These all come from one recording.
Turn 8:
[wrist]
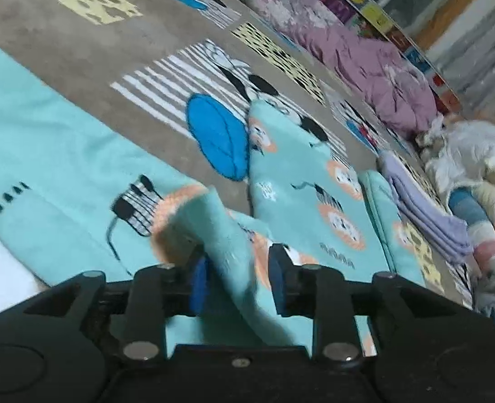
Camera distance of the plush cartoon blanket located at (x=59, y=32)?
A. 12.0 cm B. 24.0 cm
B
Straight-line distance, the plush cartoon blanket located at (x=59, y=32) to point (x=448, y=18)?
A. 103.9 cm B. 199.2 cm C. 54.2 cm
B
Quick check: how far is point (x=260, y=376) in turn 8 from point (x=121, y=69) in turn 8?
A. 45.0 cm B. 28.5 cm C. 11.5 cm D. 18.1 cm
B
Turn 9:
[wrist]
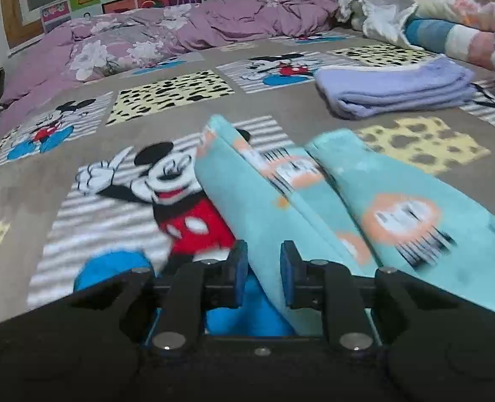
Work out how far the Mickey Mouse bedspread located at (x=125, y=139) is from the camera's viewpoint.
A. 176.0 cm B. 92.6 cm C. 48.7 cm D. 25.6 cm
C
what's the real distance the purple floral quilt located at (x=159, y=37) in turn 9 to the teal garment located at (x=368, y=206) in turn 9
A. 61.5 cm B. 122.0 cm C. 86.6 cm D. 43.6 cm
B
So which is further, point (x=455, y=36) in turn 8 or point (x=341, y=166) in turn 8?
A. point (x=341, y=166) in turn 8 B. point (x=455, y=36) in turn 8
B
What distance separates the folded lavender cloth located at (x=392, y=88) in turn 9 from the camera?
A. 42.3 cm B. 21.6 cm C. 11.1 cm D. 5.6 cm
A
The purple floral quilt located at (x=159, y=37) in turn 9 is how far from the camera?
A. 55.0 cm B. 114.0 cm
B
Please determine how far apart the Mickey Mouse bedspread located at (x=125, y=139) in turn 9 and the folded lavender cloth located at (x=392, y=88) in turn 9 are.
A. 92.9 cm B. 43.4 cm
B
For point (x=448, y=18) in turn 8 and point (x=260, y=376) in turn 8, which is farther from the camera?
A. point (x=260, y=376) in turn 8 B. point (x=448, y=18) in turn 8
B
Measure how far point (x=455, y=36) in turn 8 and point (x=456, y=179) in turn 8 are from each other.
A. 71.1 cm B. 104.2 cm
B
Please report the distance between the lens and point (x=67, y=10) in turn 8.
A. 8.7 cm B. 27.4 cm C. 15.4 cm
B
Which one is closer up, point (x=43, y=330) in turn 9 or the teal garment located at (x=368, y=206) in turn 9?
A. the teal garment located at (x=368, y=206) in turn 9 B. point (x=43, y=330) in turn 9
B
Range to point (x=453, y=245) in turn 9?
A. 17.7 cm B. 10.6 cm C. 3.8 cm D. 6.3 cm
A
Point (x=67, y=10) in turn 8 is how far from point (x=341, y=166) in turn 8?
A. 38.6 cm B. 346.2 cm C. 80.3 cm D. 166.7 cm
A
